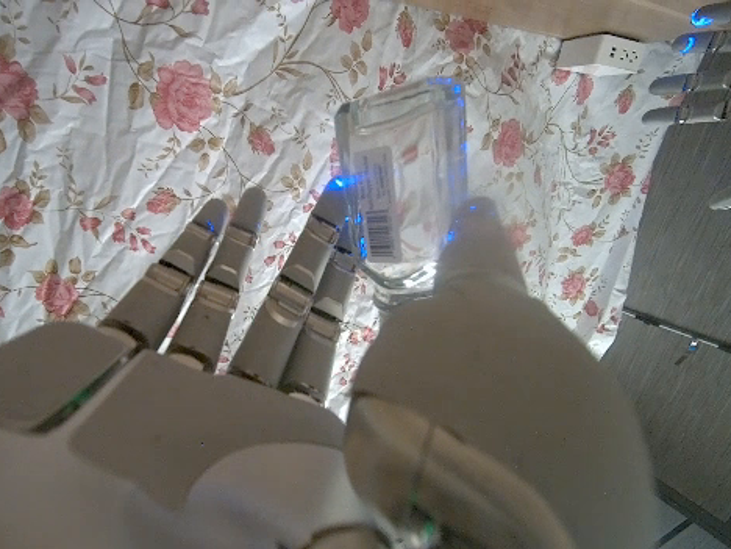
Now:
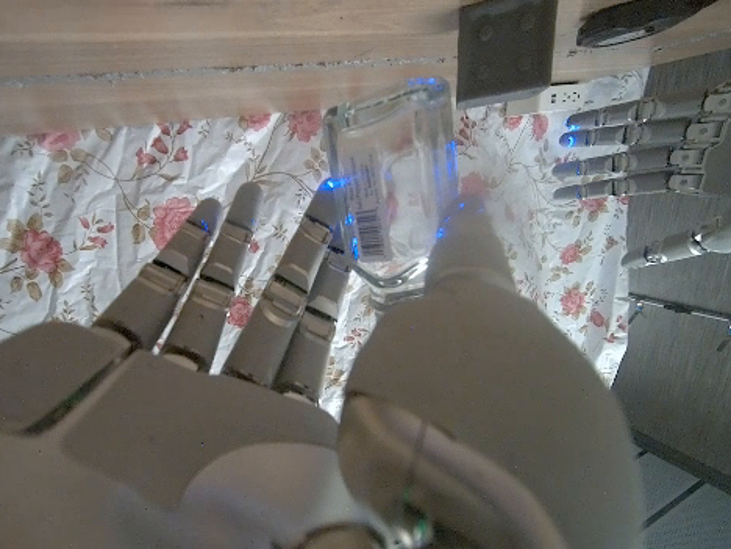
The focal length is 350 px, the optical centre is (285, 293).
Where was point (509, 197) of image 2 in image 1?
[541, 159]
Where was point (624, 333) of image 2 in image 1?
[614, 326]
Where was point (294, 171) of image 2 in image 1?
[328, 65]
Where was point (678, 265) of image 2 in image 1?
[658, 278]
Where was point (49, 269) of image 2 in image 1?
[17, 116]
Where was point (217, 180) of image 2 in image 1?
[239, 54]
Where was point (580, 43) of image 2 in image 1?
out of view
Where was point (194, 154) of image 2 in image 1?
[217, 10]
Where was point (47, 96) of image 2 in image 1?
out of view
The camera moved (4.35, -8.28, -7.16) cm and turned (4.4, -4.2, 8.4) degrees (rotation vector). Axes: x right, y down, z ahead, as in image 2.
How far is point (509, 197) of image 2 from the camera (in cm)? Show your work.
Same point in image 1: (541, 159)
Lens distortion: small, but non-square pixels can throw off triangulation
Depth by eye ≈ 77.7 cm
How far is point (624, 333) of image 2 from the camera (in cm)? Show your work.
Same point in image 1: (614, 326)
Lens distortion: small
With the camera's turn undone = (614, 326) rotated by (-4.4, 4.2, -8.4) degrees = (671, 302)
Shift in x = 671 - 624 = 47 px
Pixels from centre = 671 - 285 = 386 px
Depth = (focal length · move right - pixels from centre · move ahead) / shift = (350 · 4.35 - 386 · (-7.16)) / 47 = (1522.5 - (-2763.76)) / 47 = 4286.26 / 47 = 91.2 cm
